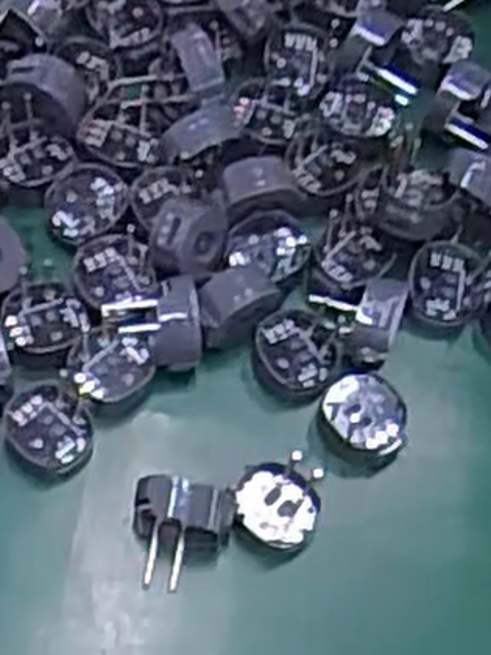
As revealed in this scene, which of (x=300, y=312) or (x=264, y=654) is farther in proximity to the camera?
(x=300, y=312)

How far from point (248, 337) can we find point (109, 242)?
5.6 cm

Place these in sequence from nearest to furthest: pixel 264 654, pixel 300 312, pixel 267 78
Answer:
pixel 264 654
pixel 300 312
pixel 267 78

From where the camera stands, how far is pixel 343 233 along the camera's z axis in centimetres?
39.6

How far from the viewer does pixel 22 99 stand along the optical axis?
39.4cm

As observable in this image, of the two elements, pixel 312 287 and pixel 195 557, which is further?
pixel 312 287

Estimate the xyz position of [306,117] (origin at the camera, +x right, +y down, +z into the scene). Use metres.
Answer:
(0.021, -0.073, 0.418)

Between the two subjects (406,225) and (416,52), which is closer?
(406,225)

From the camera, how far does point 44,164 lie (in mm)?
400

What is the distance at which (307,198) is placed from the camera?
401 mm

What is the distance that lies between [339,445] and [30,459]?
0.318ft

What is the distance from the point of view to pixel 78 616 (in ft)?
1.103

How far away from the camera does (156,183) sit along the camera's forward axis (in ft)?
1.298

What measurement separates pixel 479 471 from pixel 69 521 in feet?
0.431

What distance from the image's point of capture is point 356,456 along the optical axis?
366 mm

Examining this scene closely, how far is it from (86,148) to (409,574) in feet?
0.591

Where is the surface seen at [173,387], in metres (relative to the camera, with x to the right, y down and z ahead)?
(-0.023, 0.020, 0.376)

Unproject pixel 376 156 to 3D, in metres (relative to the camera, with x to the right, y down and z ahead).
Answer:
(0.045, -0.058, 0.411)

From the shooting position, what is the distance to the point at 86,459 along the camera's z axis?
0.360 m

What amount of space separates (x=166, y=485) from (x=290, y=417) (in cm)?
5.4

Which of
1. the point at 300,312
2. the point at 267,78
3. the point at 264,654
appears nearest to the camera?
the point at 264,654

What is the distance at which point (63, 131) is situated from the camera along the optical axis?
0.404 meters

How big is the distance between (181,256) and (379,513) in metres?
0.104
